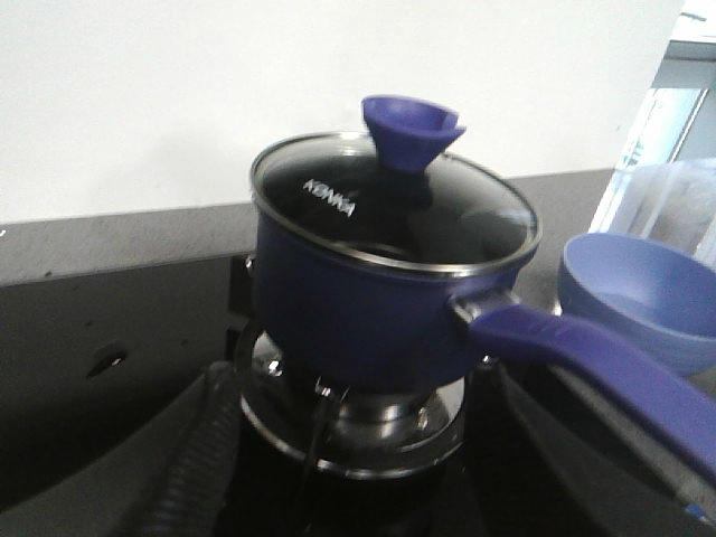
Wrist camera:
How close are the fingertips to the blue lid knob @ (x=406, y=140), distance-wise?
18cm.
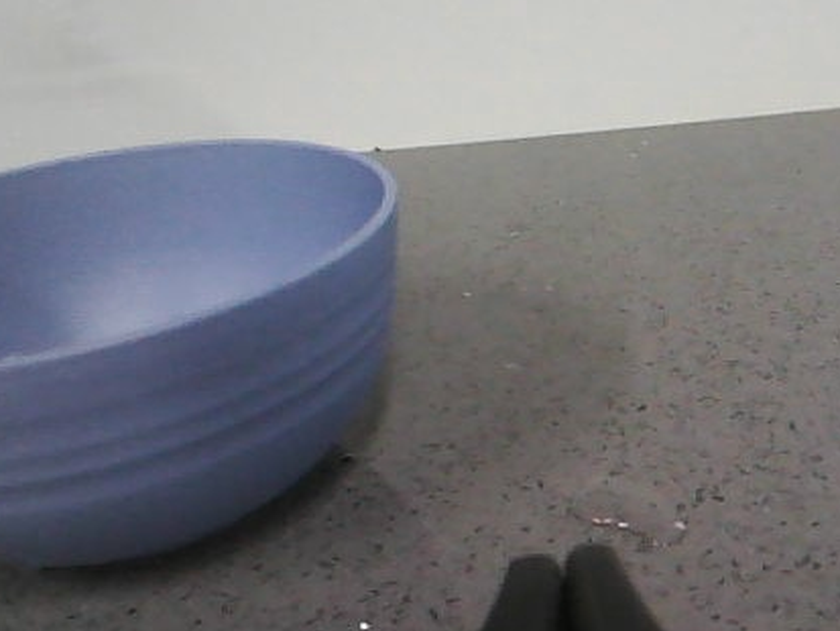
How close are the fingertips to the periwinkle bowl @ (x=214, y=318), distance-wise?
11cm.
